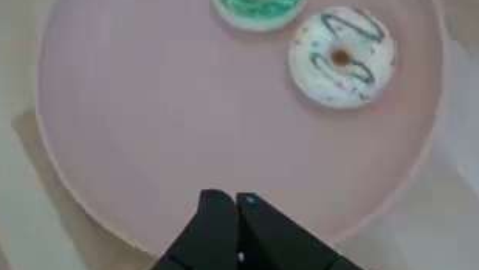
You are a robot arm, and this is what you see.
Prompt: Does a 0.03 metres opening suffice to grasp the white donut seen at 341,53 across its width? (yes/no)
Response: No.

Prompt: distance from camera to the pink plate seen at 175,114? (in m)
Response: 0.257 metres.

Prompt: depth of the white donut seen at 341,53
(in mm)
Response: 233 millimetres.

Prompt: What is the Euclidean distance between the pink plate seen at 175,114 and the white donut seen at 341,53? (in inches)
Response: 3.4 inches.

